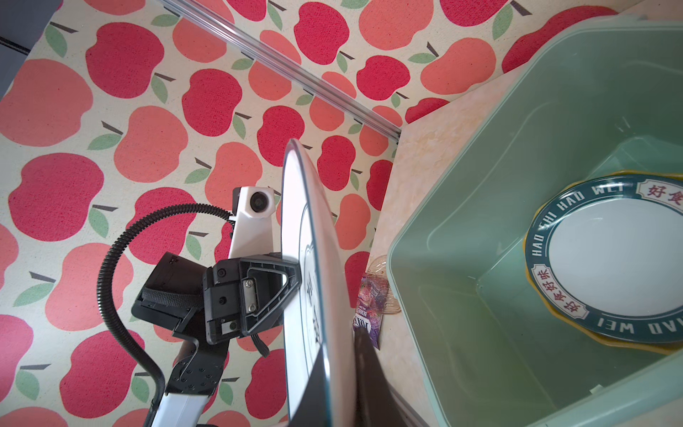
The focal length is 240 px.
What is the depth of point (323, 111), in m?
0.828
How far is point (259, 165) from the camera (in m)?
0.726
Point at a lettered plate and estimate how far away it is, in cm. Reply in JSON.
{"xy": [603, 245], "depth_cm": 29.8}
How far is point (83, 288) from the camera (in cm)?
54.8
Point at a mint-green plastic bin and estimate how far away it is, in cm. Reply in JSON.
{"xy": [587, 119], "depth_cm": 30.3}
